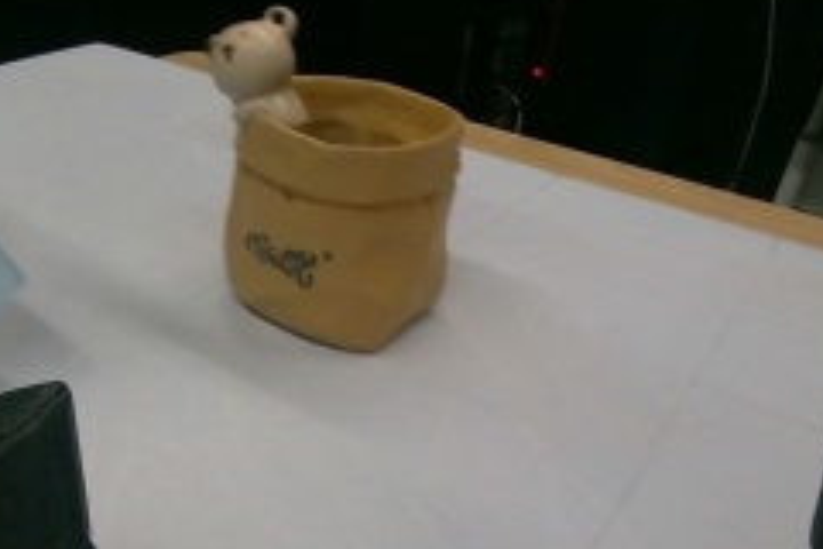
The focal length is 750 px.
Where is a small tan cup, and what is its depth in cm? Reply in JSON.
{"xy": [341, 207], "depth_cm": 23.8}
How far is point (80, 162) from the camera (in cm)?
39.8
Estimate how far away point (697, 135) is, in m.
1.588
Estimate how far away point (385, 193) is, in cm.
23.6
